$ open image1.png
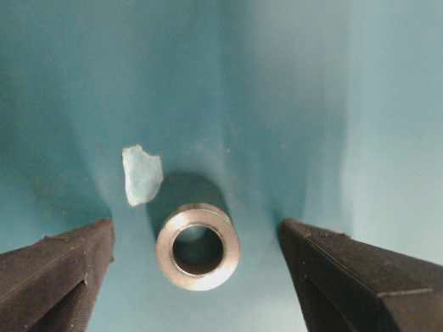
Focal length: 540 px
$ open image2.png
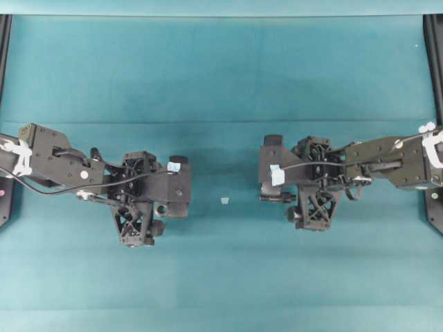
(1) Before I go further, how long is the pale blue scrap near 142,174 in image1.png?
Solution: 1.8 cm
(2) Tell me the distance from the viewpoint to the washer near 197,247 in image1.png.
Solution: 16.7 cm
